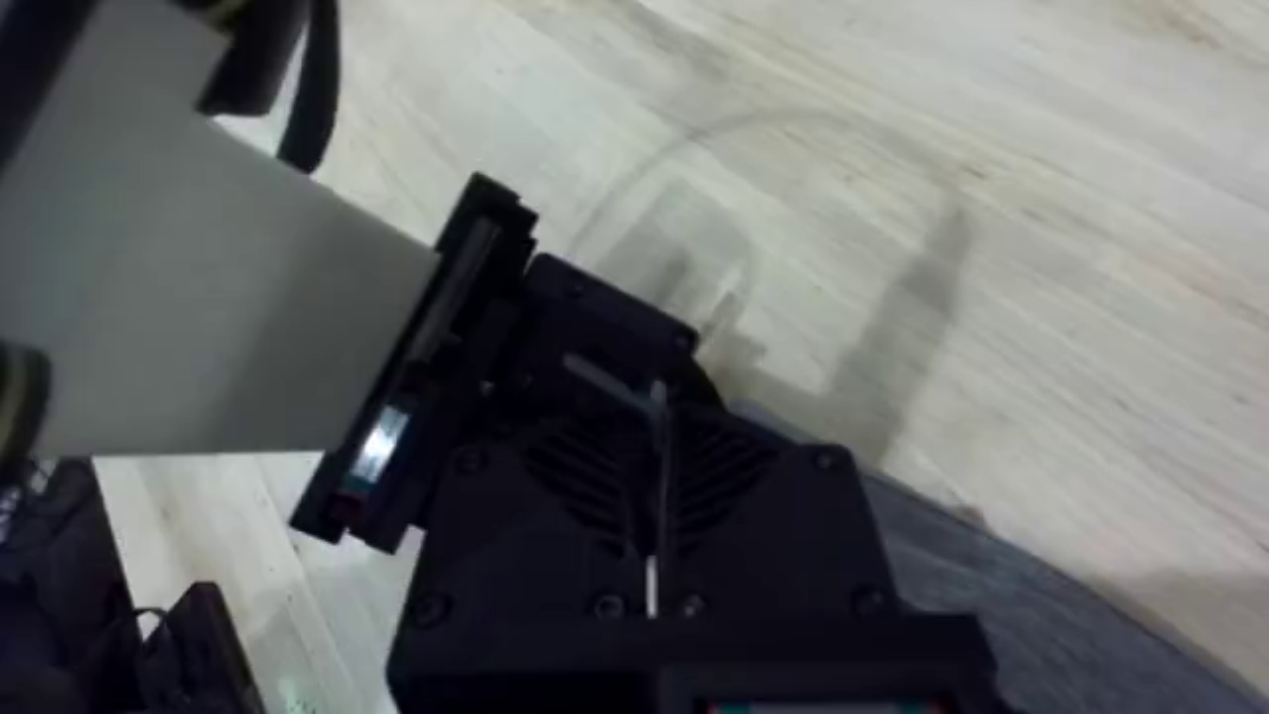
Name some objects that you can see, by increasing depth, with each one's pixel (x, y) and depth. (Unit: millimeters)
1. black plastic part: [24, 373], 86 mm
2. black plastic part: [308, 133], 153 mm
3. black plastic part: [484, 244], 189 mm
4. black plastic part: [195, 659], 416 mm

